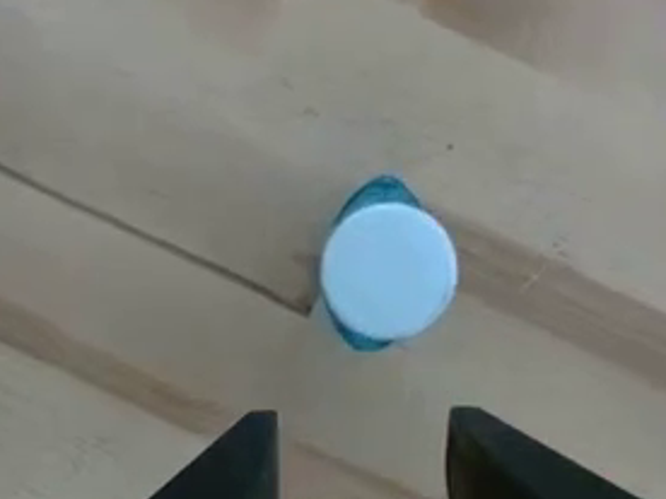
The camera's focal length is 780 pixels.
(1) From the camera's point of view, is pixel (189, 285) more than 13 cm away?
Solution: yes
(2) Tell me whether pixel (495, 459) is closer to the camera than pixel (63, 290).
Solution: yes
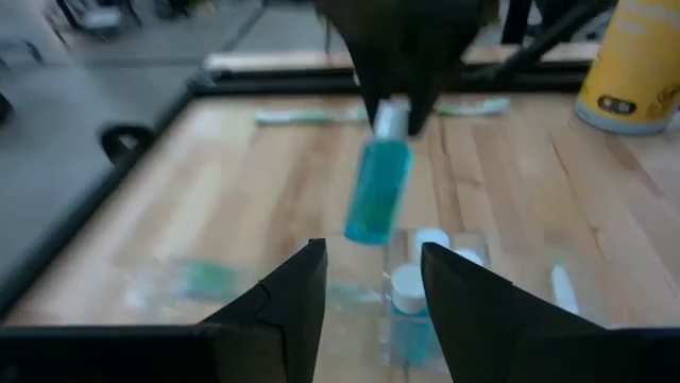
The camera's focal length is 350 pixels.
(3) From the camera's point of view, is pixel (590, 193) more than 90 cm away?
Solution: no
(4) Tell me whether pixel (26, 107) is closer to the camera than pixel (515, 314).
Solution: no
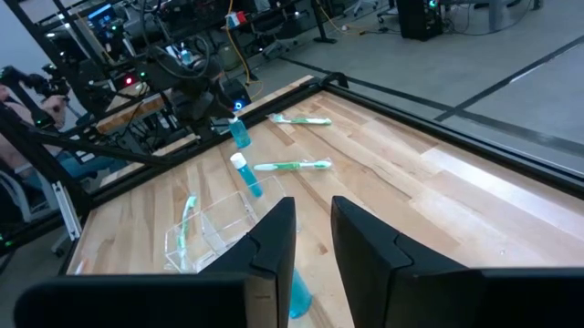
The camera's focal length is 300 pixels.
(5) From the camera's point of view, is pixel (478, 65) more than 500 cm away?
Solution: no
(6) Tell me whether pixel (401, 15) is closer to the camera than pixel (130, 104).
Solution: no
